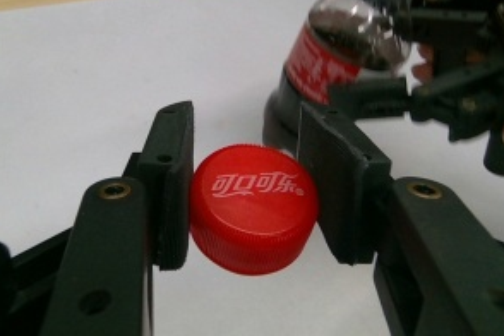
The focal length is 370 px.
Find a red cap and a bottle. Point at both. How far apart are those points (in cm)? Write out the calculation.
Red cap: at (254, 206), depth ≈ 9.0 cm
Bottle: at (348, 48), depth ≈ 21.0 cm
Difference across the image ≈ 9.1 cm
Depth difference = 21.0 − 9.0 = 12.0 cm
Total distance = √(difference across the image² + depth difference²) = √(9.1² + 12.0²) = 15.1 cm
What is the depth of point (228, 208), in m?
0.09
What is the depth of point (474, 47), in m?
0.22
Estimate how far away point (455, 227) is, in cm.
6.3
